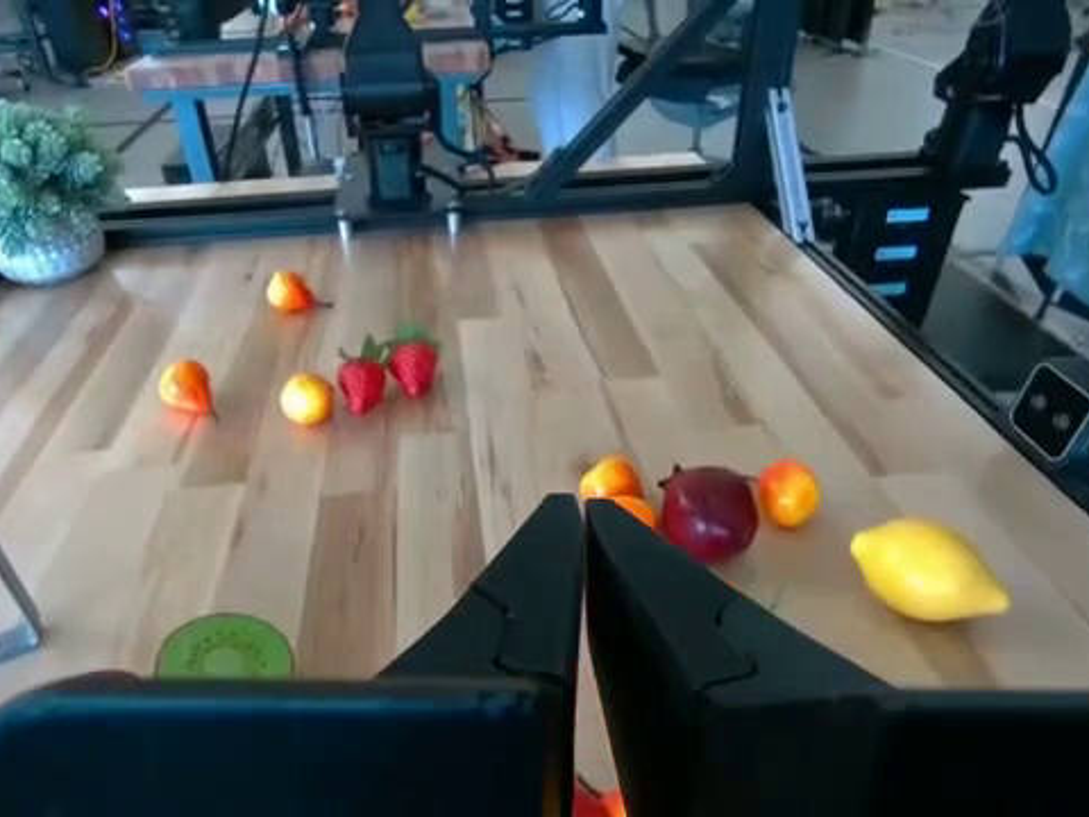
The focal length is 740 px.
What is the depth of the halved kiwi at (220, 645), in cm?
28.0
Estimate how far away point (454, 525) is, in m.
0.391
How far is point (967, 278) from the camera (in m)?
2.495
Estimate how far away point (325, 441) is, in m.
0.455
